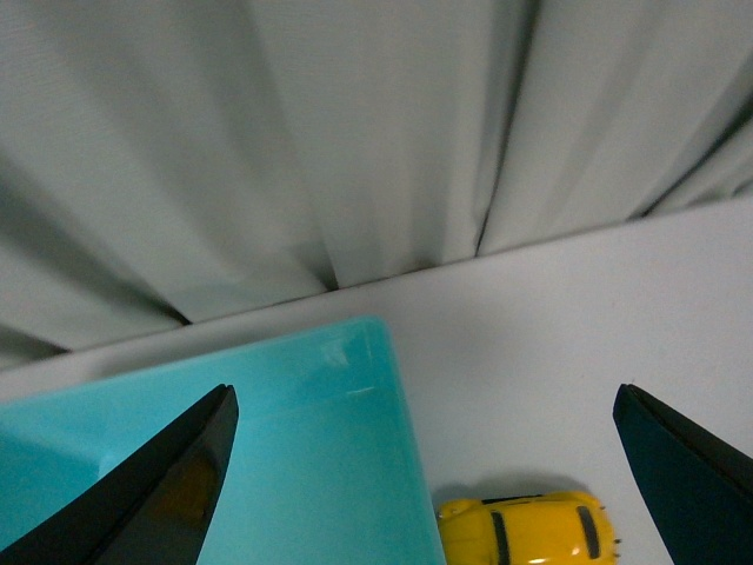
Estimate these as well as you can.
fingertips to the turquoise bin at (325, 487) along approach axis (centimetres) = 13.2
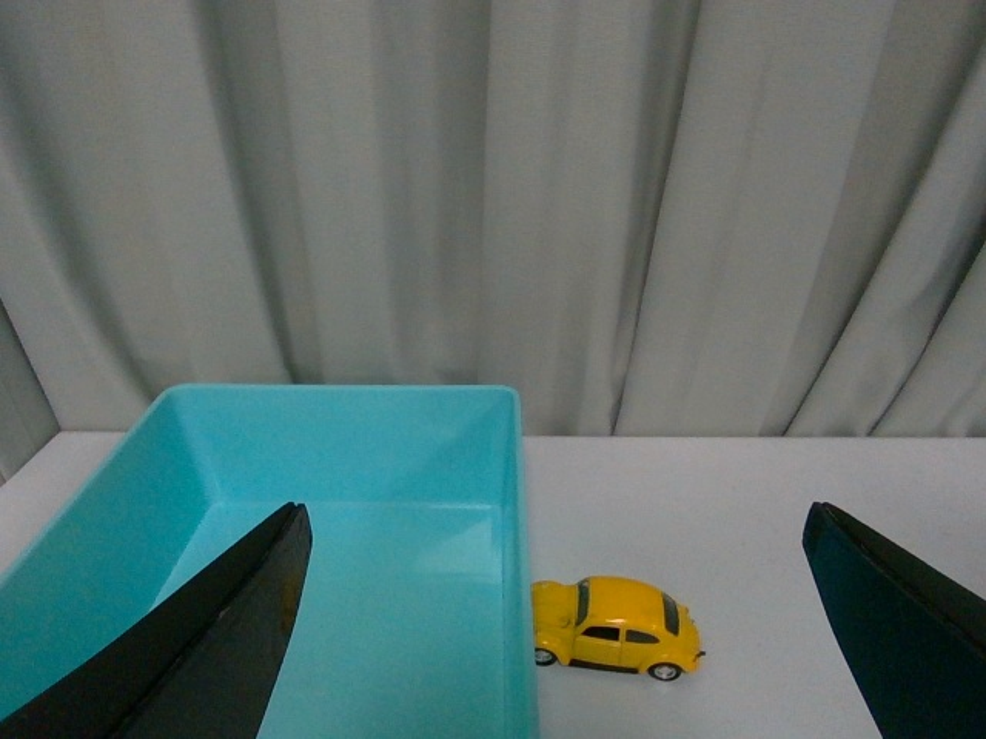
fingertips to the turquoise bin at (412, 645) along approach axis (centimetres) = 15.8
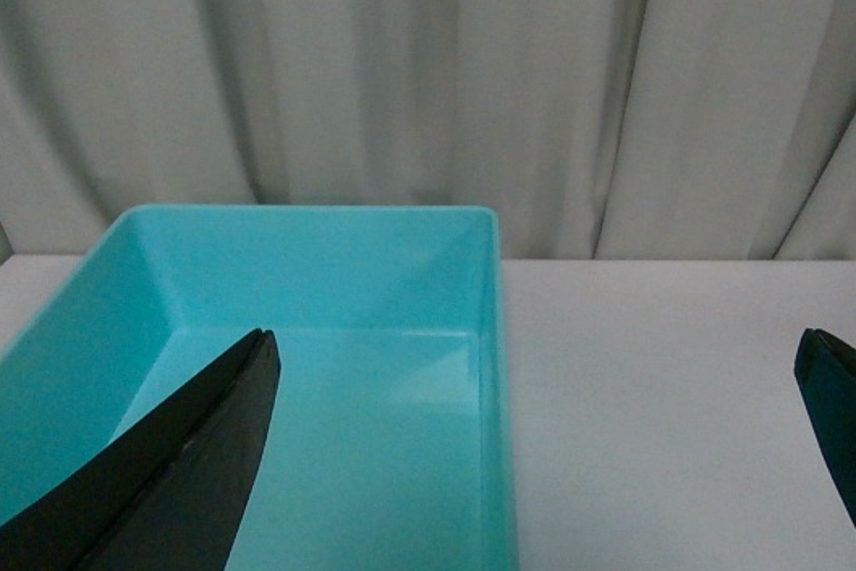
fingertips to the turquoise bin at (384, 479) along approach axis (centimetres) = 15.8
